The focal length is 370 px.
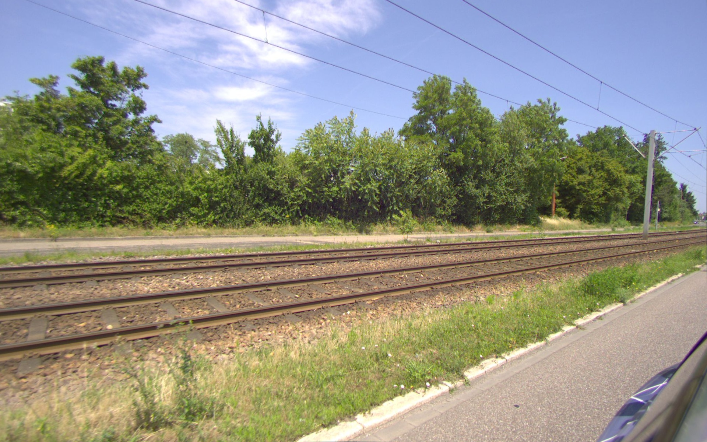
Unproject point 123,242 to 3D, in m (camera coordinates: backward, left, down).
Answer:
(-13.11, 8.09, 0.88)

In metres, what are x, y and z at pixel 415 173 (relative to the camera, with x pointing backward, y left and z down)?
(-25.94, -4.75, -2.96)

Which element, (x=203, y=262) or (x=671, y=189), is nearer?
(x=203, y=262)

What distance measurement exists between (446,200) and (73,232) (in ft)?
75.2

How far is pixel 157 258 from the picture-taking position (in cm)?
943

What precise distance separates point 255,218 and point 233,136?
4.12 metres

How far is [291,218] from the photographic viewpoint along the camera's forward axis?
20.2m

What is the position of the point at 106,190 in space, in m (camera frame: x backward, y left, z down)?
(-14.65, 9.72, -1.00)

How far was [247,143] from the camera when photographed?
19087 millimetres

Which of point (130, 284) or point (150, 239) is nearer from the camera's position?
point (130, 284)

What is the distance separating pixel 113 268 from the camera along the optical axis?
26.5 feet

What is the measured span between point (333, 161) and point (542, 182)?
88.4 ft

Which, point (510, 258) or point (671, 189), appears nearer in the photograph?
point (510, 258)

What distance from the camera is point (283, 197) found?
1931 cm

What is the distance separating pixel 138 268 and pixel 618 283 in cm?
1022

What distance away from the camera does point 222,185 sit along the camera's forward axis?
17.0m

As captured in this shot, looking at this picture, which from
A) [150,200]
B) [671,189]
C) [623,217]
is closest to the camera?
[150,200]

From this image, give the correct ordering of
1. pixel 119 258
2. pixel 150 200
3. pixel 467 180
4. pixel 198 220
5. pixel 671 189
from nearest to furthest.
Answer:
pixel 119 258 → pixel 150 200 → pixel 198 220 → pixel 467 180 → pixel 671 189

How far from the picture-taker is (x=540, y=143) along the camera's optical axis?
1325 inches

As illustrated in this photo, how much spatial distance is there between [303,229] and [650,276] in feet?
48.0

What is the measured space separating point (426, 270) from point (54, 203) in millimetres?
13969

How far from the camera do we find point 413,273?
8718 millimetres

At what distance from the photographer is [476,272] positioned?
362 inches
